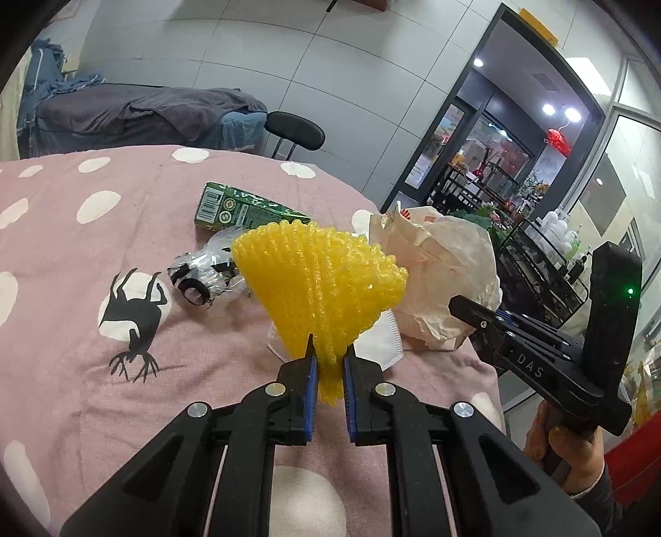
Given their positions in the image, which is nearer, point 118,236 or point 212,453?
point 212,453

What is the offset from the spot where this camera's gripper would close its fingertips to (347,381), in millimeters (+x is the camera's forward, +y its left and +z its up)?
(-44, -6, -3)

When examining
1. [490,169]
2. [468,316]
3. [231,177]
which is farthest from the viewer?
[490,169]

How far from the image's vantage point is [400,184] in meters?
1.284

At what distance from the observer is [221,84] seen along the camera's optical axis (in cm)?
101.8

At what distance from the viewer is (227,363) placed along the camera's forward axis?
0.165 metres

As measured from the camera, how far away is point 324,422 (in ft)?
0.511

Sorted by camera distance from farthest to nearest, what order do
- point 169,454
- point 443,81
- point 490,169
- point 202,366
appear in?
point 490,169 → point 443,81 → point 202,366 → point 169,454

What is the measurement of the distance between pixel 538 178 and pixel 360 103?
4.288 metres

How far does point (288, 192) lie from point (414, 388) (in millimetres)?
317

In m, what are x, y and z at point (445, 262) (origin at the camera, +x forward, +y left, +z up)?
(0.196, -0.094, 0.013)

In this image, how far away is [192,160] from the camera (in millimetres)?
344

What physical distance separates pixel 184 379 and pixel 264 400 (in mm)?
105

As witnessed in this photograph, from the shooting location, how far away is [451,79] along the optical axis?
87.5cm

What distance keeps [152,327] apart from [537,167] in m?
5.455

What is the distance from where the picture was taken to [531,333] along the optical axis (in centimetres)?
16.3

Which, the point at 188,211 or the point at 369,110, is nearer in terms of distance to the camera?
the point at 188,211

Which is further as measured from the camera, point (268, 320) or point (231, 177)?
point (231, 177)

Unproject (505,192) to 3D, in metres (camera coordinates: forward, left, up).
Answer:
(3.786, -3.286, 1.611)

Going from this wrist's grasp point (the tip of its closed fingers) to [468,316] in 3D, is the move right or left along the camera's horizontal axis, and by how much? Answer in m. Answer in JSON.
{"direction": "right", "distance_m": 0.109}

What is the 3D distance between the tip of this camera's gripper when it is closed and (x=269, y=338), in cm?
10.1

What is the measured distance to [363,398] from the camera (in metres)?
0.076

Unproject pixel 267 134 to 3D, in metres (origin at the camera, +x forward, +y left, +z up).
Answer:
(1.131, 0.335, 0.740)

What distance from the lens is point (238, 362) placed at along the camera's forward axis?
0.170 meters

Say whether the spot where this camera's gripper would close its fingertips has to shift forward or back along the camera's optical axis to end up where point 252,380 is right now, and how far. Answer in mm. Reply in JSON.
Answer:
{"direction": "forward", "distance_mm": 33}

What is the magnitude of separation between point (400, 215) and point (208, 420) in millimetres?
195

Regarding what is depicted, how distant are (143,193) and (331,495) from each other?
378mm
